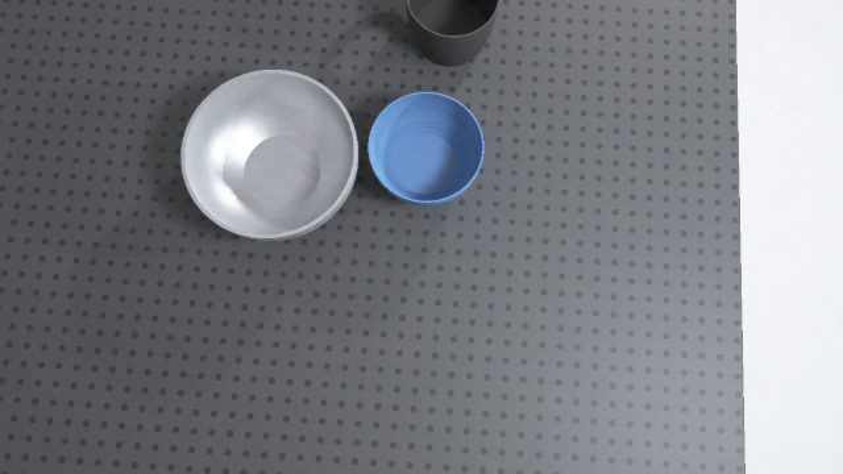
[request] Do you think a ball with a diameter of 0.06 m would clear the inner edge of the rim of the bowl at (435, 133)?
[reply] Yep
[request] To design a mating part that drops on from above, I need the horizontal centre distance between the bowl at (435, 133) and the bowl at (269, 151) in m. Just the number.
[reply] 0.14
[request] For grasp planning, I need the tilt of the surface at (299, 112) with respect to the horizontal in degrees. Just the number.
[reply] 43
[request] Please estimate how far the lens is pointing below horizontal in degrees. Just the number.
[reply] 78
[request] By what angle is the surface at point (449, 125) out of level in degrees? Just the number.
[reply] 59
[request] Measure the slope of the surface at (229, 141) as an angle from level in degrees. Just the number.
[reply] 40
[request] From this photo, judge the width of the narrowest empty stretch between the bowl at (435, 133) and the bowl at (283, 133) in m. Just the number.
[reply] 0.01
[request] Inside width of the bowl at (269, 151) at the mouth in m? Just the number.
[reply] 0.15
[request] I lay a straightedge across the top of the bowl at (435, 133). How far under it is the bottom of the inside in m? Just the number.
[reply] 0.05
